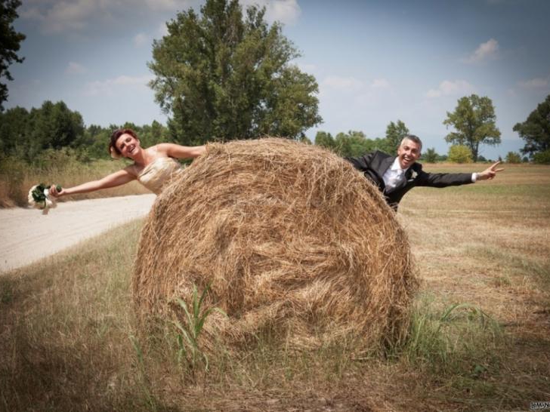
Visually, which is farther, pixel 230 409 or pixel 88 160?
pixel 88 160

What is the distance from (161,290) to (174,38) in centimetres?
3787

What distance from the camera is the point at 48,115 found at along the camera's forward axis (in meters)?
60.2

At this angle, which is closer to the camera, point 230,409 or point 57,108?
point 230,409

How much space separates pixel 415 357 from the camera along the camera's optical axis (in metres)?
3.51

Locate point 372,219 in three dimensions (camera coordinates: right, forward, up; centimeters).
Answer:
(92, 373, -13)

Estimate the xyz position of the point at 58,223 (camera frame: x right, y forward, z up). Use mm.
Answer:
(-6650, 12214, -544)

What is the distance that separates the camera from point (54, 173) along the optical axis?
17616 mm

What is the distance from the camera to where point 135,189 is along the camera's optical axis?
23415 millimetres

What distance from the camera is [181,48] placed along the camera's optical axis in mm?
35666

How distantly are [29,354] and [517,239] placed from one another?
1025cm

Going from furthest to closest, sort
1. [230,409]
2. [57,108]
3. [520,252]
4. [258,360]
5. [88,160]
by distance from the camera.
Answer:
[57,108], [88,160], [520,252], [258,360], [230,409]

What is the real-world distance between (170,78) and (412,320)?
41888mm

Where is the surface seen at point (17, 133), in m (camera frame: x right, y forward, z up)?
(-45.35, 70.14, 12.73)

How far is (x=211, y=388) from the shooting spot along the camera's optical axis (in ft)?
10.5

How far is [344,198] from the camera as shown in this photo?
375cm

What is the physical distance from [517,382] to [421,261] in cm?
434

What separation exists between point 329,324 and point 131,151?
9.96ft

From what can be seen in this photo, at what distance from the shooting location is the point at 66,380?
3200 millimetres

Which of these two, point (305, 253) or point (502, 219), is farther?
point (502, 219)

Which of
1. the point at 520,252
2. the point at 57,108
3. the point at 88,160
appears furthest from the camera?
the point at 57,108

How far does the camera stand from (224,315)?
12.0 ft

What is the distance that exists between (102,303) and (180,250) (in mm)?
1780
